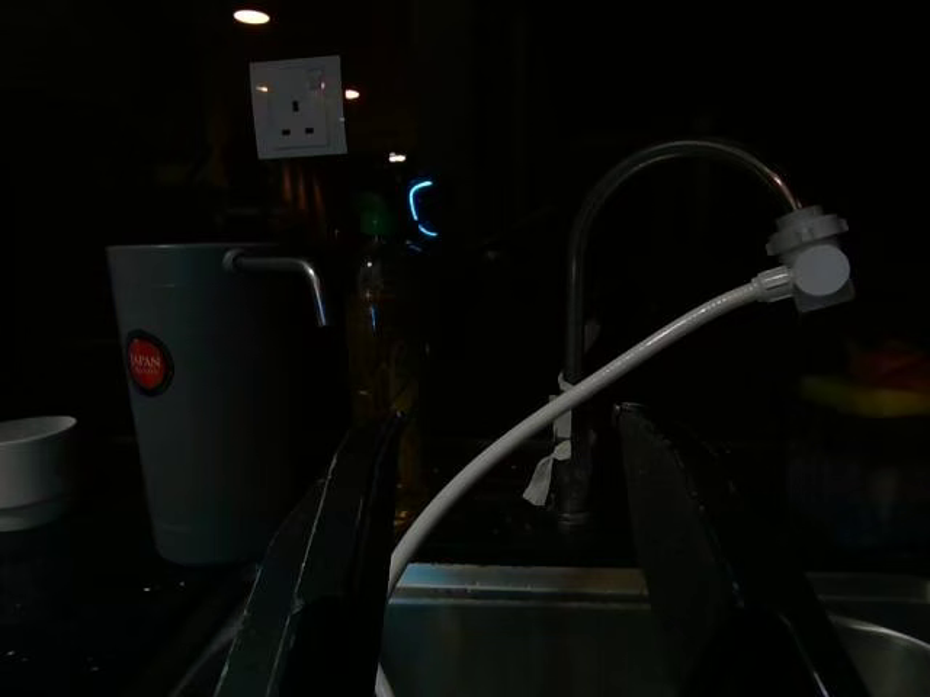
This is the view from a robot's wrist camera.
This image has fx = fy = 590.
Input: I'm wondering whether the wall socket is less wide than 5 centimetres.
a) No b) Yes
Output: a)
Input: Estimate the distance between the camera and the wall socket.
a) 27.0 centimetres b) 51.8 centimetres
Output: b)
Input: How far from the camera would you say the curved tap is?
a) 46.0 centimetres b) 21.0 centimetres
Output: a)
